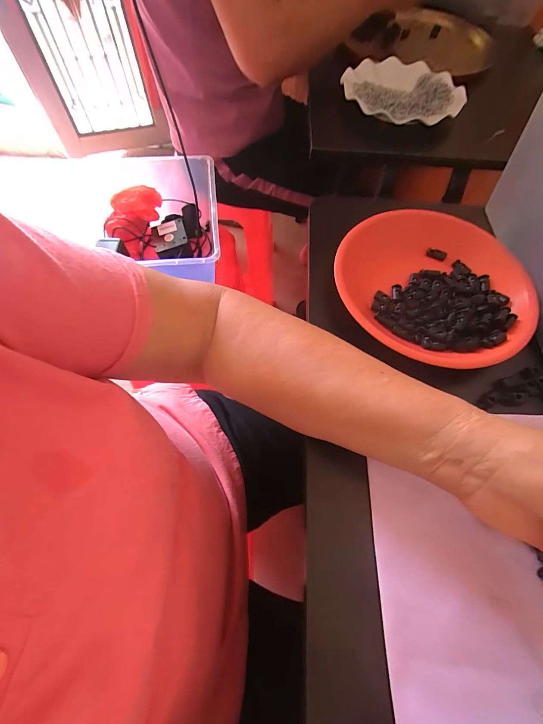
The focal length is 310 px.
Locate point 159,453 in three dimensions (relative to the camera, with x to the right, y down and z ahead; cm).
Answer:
(-7.6, 6.2, 20.9)

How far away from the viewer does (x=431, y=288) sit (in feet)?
1.069

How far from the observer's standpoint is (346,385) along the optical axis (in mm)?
214

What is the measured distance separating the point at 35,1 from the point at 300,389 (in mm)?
1750

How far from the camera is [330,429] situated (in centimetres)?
22.7

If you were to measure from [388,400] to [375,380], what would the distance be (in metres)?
0.017

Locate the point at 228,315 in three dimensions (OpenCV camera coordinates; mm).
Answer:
(-36, -39, 258)

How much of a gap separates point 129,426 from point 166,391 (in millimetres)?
249

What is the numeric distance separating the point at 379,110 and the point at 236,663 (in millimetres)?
719

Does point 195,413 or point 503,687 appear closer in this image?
point 503,687

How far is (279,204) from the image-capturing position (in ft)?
2.653

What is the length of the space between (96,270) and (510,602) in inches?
13.85

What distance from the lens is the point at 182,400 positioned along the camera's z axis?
0.432 metres

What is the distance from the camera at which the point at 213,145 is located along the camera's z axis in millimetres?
731

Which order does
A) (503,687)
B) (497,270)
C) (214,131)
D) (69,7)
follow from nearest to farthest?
(503,687), (497,270), (214,131), (69,7)

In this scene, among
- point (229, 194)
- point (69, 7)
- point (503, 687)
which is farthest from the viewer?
point (69, 7)

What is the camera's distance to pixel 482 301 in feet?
1.012

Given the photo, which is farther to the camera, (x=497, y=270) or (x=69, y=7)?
(x=69, y=7)

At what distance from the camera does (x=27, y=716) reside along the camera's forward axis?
0.124m

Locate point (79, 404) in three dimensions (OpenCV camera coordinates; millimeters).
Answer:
(-110, 24, 178)

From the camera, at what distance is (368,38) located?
62.3cm

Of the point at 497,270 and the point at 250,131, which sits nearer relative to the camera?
the point at 497,270

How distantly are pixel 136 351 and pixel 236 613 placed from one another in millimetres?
305
